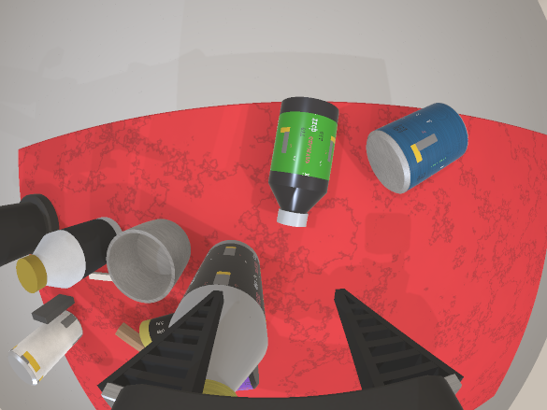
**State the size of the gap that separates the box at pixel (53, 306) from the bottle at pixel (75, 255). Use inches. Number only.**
4

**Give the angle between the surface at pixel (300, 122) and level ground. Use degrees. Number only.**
24

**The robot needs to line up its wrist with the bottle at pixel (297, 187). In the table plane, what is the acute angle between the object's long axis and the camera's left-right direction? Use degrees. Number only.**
81

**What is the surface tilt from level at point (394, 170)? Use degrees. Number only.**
90

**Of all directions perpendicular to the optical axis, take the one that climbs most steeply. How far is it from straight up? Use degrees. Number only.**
82

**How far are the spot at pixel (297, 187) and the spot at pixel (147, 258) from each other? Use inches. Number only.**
8

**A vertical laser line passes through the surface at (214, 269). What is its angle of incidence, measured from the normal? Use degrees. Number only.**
90

